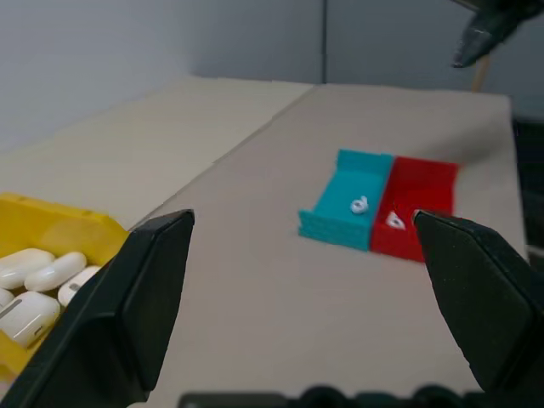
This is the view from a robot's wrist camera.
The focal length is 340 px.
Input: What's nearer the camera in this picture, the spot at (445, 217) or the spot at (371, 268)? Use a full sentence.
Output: Weighing the spot at (445, 217) against the spot at (371, 268) for camera distance, the nearer is the spot at (445, 217).
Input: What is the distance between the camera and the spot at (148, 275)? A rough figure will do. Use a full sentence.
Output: The spot at (148, 275) sits 3 inches from the camera.
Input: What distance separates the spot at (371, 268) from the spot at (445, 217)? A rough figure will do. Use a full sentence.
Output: distance from the spot at (371, 268) to the spot at (445, 217) is roughly 8 inches
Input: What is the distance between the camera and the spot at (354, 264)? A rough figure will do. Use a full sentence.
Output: The camera is separated from the spot at (354, 264) by 12 inches.
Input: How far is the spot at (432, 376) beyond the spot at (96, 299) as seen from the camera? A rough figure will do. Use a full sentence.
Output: The offset in depth of the spot at (432, 376) relative to the spot at (96, 299) is 6 inches.
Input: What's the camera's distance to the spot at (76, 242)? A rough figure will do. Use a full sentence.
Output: The spot at (76, 242) appears at a camera distance of 11 inches.
